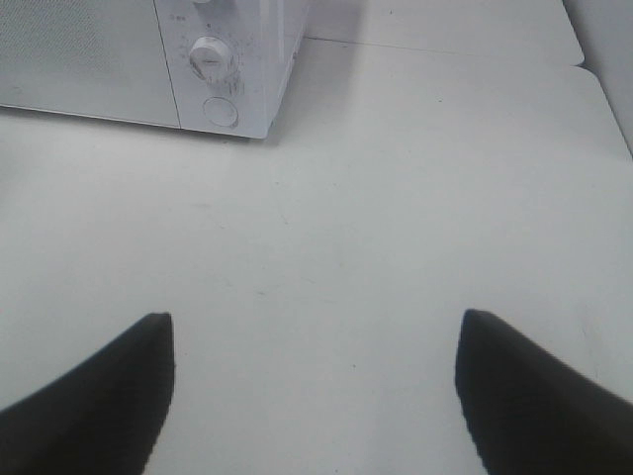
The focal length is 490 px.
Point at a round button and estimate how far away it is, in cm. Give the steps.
Location: (219, 109)
Opposite edges: (204, 111), (236, 111)
Apparent span = 236 - 204 = 32 px
Physical span ≈ 3.4 cm
Depth = focal length × physical span / apparent span = 490 × 3.4 / 32 = 52.1 cm
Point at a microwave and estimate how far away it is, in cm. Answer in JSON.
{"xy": [192, 64], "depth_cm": 44.6}
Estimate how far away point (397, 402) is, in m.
0.359
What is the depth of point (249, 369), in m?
0.371
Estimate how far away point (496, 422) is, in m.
0.101
